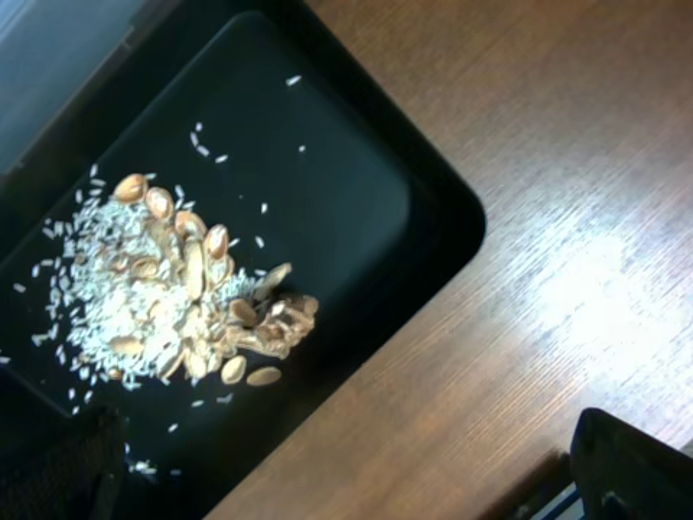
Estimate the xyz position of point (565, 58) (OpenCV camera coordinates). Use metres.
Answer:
(0.129, -0.118, 0.273)

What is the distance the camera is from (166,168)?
260mm

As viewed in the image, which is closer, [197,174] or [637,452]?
[637,452]

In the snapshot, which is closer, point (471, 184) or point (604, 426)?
point (604, 426)

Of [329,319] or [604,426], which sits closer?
[604,426]

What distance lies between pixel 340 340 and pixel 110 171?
0.163m

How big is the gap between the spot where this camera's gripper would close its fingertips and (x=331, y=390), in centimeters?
17.3

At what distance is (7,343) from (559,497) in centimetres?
36.4

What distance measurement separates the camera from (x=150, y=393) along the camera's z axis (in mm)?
283

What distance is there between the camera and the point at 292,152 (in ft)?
0.872

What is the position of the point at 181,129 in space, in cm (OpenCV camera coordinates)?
(-9.1, -7.2, 25.7)

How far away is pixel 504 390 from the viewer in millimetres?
311

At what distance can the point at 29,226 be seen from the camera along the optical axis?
25.5cm

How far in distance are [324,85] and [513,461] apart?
0.275m

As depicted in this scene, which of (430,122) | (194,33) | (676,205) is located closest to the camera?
(194,33)

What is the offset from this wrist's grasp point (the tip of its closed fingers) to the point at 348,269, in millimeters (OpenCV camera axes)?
(2, -29, 187)

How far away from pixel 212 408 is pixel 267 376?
40mm

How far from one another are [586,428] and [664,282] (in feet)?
0.897

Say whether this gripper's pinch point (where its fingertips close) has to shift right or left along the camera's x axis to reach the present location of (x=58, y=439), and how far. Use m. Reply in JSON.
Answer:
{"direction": "left", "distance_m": 0.046}

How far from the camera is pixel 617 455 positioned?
0.080m

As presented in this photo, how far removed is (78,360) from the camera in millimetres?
274

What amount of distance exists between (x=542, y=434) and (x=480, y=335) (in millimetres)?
88

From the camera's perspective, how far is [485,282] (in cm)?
29.4

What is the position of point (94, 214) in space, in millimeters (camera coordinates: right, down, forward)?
(-140, -25, 260)

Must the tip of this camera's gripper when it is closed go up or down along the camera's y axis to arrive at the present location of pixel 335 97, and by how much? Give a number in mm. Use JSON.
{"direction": "up", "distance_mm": 126}

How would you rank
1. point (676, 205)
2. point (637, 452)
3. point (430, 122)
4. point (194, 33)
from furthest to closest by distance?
point (676, 205)
point (430, 122)
point (194, 33)
point (637, 452)

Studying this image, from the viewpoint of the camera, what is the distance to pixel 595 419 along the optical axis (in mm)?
87
